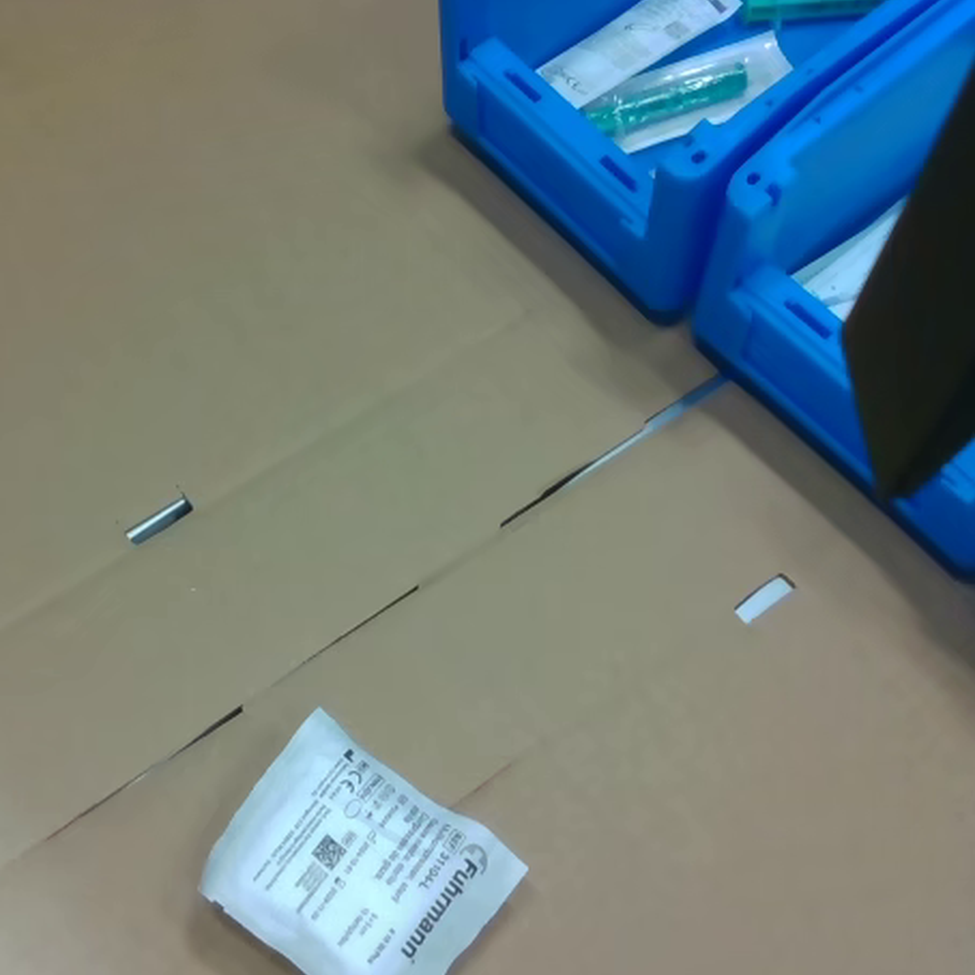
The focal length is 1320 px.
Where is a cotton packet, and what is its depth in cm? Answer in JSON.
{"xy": [364, 855], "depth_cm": 41.3}
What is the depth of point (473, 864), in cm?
41.7
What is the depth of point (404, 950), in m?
0.402
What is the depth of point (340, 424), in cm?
53.5
